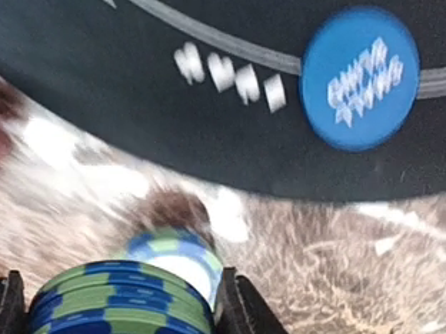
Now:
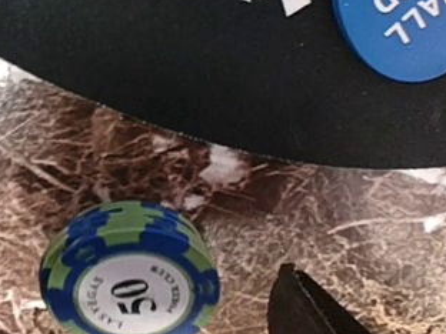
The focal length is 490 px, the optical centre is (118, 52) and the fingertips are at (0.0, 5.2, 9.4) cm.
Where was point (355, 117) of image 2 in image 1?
[317, 170]
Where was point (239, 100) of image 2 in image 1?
[237, 159]
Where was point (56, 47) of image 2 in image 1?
[117, 124]
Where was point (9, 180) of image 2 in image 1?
[83, 214]
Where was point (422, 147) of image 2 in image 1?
[368, 190]
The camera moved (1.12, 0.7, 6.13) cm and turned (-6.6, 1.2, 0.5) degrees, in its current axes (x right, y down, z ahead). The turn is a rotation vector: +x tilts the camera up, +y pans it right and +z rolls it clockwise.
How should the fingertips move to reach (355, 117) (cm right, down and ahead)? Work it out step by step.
In image 1: (317, 170)
Lens distortion: significant, but it mostly cancels in the depth
Without the rotation = (317, 170) rotated by (6.6, -1.2, -0.5) degrees = (302, 109)
Shift in x = 302 - 355 = -53 px
Pixels from centre = 302 - 118 = 184 px
Depth = (focal length * move right - pixels from centre * move ahead) / shift = (490 * 1.12 - 184 * 6.13) / (-53) = (548.8 - 1127.92) / (-53) = -579.12 / (-53) = 10.9 cm
Right of the camera ~ 5.7 cm
Down from the camera ~ 1.6 cm
From the fingertips = (right, down, depth) - fingertips = (5.7, 1.6, 10.9) - (0.0, 5.2, 9.4) = (5.7, -3.6, 1.5) cm
Between the fingers? no
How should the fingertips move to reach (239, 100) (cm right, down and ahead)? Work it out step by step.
In image 1: (237, 159)
Lens distortion: too large to triangulate
Depth ~ 11.2 cm
Right of the camera = (x - centre x) * depth / focal length = (239 - 118) * 11.2 / 490 = 2.8 cm
Down from the camera = (y - centre y) * depth / focal length = (100 - 52) * 11.2 / 490 = 1.1 cm
From the fingertips = (right, down, depth) - fingertips = (2.8, 1.1, 11.2) - (0.0, 5.2, 9.4) = (2.8, -4.1, 1.8) cm
Between the fingers? no
